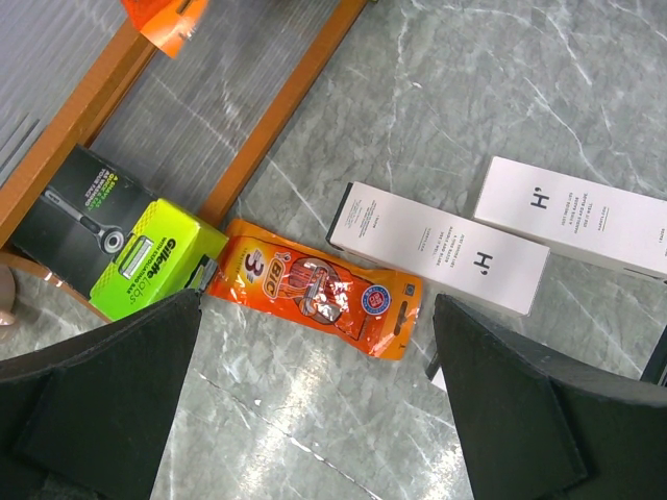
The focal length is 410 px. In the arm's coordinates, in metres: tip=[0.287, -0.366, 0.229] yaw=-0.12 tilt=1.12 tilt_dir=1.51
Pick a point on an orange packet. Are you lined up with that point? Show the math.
Orange packet: at (272, 275)
Where the gripper would land if lowered vertically: (357, 328)
Offset right in the picture: about -0.073 m
Offset up in the picture: about 0.045 m
Picture right, in the arm's axes = (cos(yaw), sin(yaw)) = (cos(-0.12), sin(-0.12)) = (0.993, -0.120)
Picture up, in the arm's axes = (-sin(yaw), cos(yaw)) = (0.120, 0.993)
Move = offset right * picture right + offset up * picture up = -0.073 * (0.993, -0.120) + 0.045 * (0.120, 0.993) = (-0.067, 0.053) m
Target = tip + move = (0.287, -0.366) + (-0.067, 0.053) = (0.220, -0.313) m
Length of the move = sqrt((-0.067)^2 + 0.053^2) = 0.085 m
Lined up (within 0.02 m)? 0.085 >= 0.02, so no
